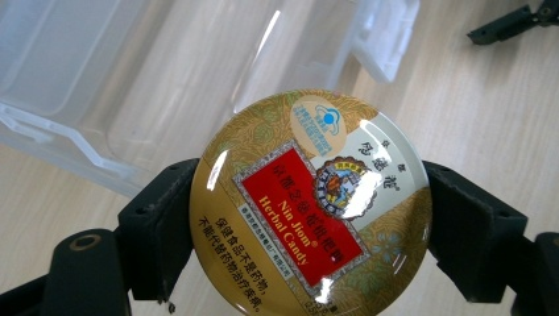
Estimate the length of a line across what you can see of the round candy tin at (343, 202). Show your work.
Physical span: about 6.7 cm
Edges: (191, 202), (430, 202)
Span in pixels = 430 - 191 = 239 px
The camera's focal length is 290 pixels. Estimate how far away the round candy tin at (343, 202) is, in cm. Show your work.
Distance from the camera = focal length * physical span / span in pixels = 290 * 6.7 / 239 = 8.1 cm
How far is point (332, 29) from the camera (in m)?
0.264
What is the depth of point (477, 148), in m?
0.236
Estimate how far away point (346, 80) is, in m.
0.255
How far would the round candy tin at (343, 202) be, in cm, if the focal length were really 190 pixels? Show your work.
Distance from the camera = focal length * physical span / span in pixels = 190 * 6.7 / 239 = 5.3 cm
